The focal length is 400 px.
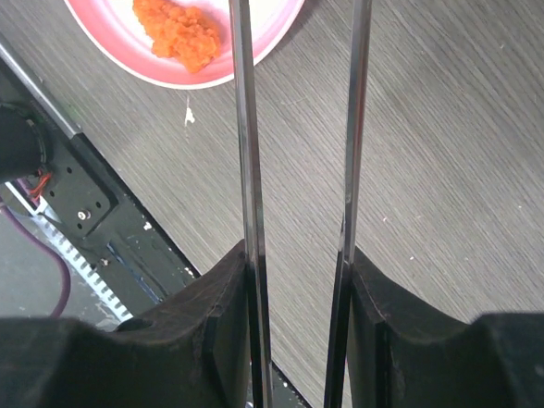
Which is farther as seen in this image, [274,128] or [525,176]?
[274,128]

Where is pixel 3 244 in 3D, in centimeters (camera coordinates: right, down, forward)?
(-30.2, 4.6, 47.7)

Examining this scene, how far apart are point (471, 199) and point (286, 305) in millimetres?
175

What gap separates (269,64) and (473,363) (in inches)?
10.18

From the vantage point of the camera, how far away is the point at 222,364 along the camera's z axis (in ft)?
0.28

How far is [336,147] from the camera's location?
0.27 metres

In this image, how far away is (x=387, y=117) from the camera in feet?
0.82

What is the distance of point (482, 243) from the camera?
0.25 m

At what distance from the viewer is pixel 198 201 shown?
341mm

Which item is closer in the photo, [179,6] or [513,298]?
[513,298]

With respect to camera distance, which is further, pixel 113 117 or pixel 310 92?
pixel 113 117

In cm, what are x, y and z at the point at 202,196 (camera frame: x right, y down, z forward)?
(-5.7, -0.6, 33.7)

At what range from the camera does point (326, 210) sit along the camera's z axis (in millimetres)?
293

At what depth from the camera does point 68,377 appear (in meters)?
0.04

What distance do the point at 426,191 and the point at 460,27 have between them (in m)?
0.10

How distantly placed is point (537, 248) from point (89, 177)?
359mm

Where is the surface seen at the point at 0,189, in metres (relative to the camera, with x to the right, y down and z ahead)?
(-0.283, -0.016, 0.443)

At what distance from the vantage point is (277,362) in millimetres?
372

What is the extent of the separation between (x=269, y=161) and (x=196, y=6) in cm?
11.5

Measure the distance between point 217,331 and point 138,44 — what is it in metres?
0.27

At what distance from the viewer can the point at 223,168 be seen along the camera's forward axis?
0.32 m

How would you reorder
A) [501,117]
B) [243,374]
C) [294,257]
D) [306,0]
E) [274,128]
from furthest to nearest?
[294,257] → [274,128] → [306,0] → [501,117] → [243,374]

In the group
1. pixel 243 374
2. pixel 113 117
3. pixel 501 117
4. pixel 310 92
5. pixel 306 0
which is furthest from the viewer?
pixel 113 117
